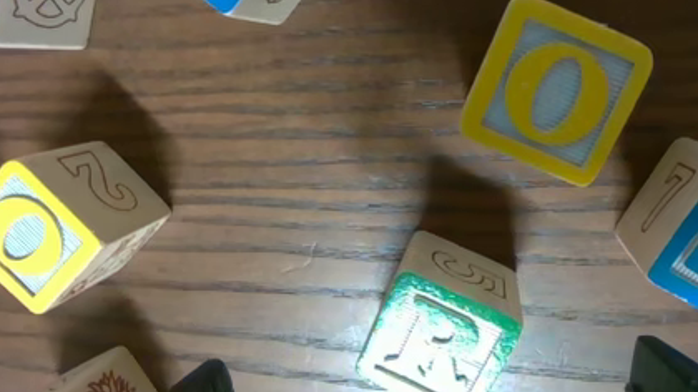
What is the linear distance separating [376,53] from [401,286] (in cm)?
5.9

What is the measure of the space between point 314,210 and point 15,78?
0.093 m

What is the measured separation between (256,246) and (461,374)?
69 millimetres

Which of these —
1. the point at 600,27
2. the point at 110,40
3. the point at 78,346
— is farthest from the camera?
the point at 78,346

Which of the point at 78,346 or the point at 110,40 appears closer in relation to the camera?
the point at 110,40

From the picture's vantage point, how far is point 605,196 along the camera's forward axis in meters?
0.131

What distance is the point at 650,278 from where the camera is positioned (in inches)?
4.07

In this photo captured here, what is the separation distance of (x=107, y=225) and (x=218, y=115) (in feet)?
0.129

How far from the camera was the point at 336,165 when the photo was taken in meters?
0.147

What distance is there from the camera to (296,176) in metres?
0.151

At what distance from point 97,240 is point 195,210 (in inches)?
1.22

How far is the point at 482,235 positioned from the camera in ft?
0.464

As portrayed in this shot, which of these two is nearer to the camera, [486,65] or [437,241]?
[486,65]

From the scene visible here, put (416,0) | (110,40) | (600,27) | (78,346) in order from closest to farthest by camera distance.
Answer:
(600,27) → (416,0) → (110,40) → (78,346)

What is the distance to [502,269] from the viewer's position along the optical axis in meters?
0.138

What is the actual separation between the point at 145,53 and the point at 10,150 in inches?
2.11

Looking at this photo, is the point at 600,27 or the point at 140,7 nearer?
the point at 600,27

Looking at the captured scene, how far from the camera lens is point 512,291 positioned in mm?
128

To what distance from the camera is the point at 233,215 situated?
0.519 ft

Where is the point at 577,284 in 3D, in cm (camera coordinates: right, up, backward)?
(6.1, -2.4, -13.8)

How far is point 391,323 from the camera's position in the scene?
0.121m

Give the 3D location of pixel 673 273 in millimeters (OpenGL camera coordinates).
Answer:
(66, -16, -102)

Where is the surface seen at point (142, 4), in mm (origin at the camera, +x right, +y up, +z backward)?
(-54, 51, -150)
